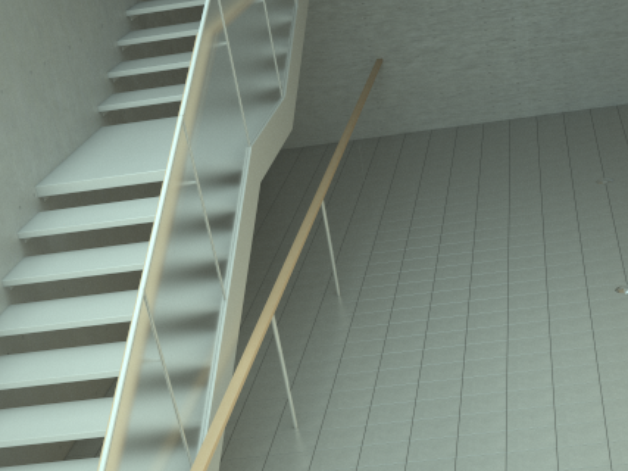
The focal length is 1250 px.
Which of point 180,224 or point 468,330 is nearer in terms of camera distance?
point 180,224

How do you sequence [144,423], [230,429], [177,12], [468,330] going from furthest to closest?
[177,12] > [468,330] > [230,429] > [144,423]

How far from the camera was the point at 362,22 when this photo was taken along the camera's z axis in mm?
16702

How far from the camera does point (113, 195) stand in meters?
11.3

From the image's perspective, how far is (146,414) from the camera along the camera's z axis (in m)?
6.20

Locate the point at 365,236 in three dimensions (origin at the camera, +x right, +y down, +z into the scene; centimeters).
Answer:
(50, 1, 1306)

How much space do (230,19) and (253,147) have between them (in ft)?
2.53

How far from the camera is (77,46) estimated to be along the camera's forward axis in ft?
36.5

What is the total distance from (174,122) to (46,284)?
2.07m

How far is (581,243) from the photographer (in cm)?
1172

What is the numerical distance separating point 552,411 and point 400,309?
2.62 metres

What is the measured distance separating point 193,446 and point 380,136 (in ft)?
34.5

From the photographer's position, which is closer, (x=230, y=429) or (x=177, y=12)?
(x=230, y=429)

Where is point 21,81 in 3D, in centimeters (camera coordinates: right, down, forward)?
(-198, -94, 981)

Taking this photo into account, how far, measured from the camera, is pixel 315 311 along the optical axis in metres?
11.2

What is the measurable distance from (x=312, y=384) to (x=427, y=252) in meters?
2.96

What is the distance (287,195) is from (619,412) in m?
7.33

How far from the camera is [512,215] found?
12.9 meters

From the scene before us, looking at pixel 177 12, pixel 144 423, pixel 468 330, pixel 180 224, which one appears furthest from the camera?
pixel 177 12

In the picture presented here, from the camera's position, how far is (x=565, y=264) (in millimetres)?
11265

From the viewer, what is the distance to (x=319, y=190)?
11.3 metres

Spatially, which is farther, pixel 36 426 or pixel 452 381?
pixel 452 381

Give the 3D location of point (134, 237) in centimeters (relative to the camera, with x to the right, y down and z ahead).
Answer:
(-153, 5, 1163)
